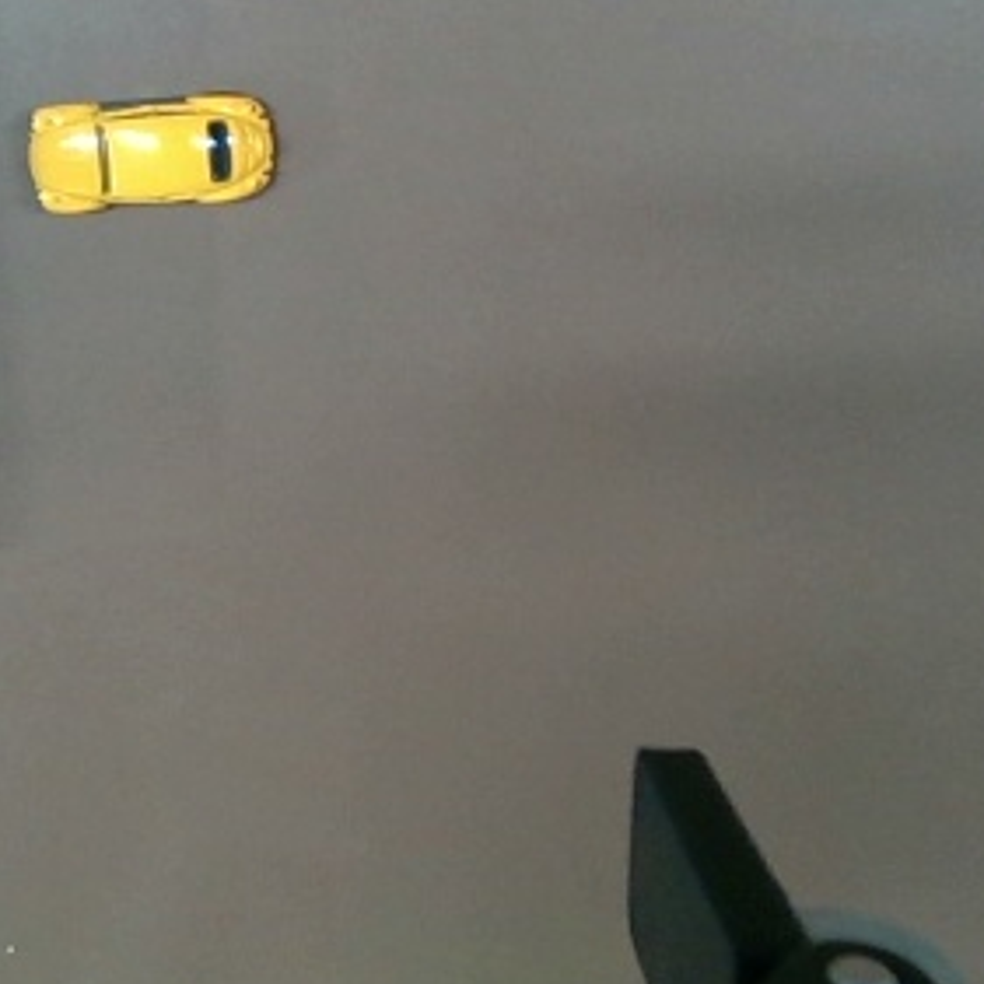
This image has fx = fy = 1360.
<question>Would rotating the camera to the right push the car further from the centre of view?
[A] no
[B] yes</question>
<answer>B</answer>
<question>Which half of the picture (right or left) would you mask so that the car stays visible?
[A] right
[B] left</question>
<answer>A</answer>
